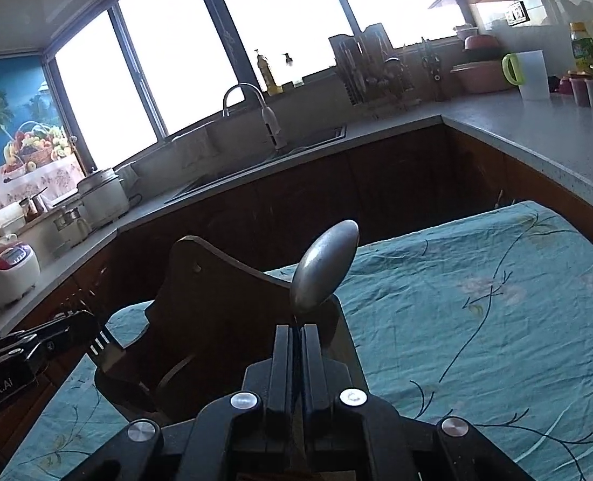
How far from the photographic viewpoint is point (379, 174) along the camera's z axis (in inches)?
43.07

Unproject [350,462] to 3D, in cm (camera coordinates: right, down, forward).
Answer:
(1.3, 5.3, 6.5)

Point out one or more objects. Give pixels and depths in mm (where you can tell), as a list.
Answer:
- spoon (324, 264)
- fork (105, 343): 180 mm

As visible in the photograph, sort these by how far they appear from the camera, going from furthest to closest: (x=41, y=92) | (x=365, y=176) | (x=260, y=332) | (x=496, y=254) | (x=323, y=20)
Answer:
(x=41, y=92)
(x=323, y=20)
(x=365, y=176)
(x=496, y=254)
(x=260, y=332)

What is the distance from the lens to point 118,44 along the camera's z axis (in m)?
1.66

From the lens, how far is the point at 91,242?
134.6 centimetres

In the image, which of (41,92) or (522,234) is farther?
(41,92)

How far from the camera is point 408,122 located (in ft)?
3.29

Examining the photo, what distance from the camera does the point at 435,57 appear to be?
119.0 centimetres

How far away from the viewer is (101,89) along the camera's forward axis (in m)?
1.81

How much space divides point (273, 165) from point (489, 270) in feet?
3.05

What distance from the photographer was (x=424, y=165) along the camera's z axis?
1.04 m

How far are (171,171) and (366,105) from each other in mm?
1124

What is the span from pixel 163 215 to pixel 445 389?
50.50 inches

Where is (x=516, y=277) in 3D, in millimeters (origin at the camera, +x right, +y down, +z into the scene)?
(230, 37, 292)

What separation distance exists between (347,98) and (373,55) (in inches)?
10.48

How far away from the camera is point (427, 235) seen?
0.43 meters

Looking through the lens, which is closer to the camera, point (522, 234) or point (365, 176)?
point (522, 234)
